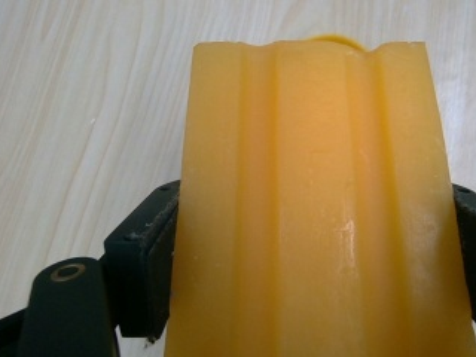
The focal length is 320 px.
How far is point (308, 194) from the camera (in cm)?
7.8
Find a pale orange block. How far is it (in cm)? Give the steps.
Pixel: (319, 264)
Opposite edges: (180, 198), (451, 198)
Size in the image = 451 - 180 = 271 px
Real size ~ 6.6 cm
Distance = focal length * real size / size in the image = 320 * 6.6 / 271 = 7.8 cm
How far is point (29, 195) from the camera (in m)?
0.206
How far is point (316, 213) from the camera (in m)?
0.077
